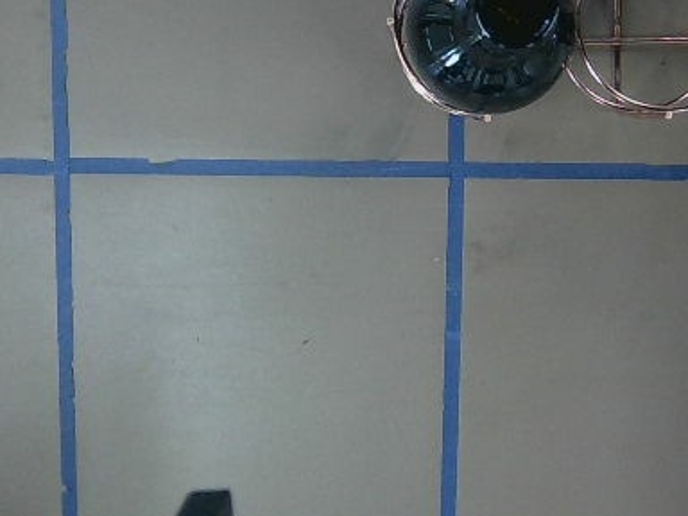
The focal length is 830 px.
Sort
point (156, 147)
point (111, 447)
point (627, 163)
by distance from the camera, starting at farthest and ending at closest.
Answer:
point (111, 447) → point (156, 147) → point (627, 163)

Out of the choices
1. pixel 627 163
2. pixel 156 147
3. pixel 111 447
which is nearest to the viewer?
pixel 627 163

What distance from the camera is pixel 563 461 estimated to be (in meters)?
0.528

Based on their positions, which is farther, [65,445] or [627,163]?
[65,445]

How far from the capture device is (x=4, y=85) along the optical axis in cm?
52.8

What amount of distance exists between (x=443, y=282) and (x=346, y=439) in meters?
0.120

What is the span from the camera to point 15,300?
0.551m

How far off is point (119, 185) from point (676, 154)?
34.5 cm

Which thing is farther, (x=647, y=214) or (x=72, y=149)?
(x=72, y=149)

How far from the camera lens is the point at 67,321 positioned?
0.550m

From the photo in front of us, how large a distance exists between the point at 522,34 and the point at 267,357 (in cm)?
33.9

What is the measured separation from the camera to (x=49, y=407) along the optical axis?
22.09 inches

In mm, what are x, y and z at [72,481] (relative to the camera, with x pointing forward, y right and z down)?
(568, -174, 143)

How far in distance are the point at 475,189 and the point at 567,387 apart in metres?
0.139

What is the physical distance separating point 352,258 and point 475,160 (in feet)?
0.323

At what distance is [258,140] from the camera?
1.690 ft

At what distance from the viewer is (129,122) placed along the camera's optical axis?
523 millimetres

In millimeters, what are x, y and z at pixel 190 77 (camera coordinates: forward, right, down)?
(513, -94, -111)

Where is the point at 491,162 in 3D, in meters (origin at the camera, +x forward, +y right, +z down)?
(0.500, 0.091, -0.059)

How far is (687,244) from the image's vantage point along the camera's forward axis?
0.495 meters

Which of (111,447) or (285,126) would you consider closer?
(285,126)

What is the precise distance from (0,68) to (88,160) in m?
0.077

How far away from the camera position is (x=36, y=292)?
21.60 inches
